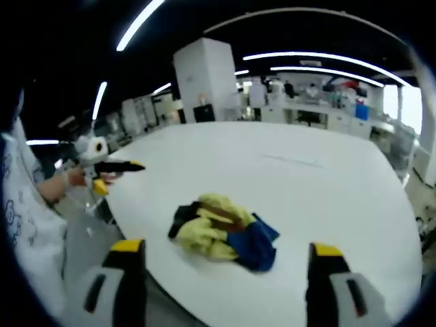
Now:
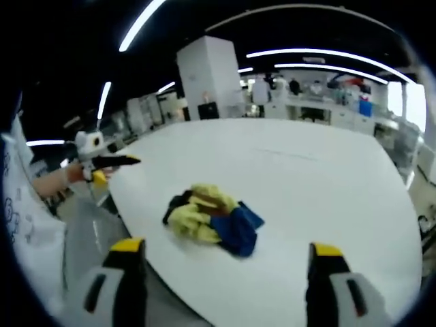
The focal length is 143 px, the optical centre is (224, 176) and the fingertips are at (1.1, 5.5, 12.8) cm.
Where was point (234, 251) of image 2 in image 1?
[252, 266]
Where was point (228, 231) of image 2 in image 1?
[246, 247]
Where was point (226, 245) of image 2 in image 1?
[243, 261]
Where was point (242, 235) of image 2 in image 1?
[261, 251]
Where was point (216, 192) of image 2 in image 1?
[229, 205]
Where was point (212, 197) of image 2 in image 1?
[225, 211]
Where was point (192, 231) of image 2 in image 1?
[205, 248]
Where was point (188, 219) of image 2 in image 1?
[202, 236]
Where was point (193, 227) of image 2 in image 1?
[207, 244]
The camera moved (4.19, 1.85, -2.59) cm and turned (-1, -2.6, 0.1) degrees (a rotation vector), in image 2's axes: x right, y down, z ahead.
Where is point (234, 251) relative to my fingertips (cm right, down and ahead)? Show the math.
In image 1: (252, 266)
Lens distortion: too large to triangulate
Depth by eye ≈ 24.3 cm
Right of the camera ≈ 1.9 cm
Down from the camera ≈ 14.1 cm
Offset = (right, down, depth) - fingertips = (1.9, 14.1, 24.3) - (1.1, 5.5, 12.8) = (0.8, 8.6, 11.5) cm
Between the fingers? no
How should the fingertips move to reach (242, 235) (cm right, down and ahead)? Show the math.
In image 1: (261, 251)
Lens distortion: too large to triangulate
Depth by eye ≈ 24.2 cm
Right of the camera ≈ 3.2 cm
Down from the camera ≈ 10.7 cm
Offset = (right, down, depth) - fingertips = (3.2, 10.7, 24.2) - (1.1, 5.5, 12.8) = (2.1, 5.2, 11.4) cm
Between the fingers? no
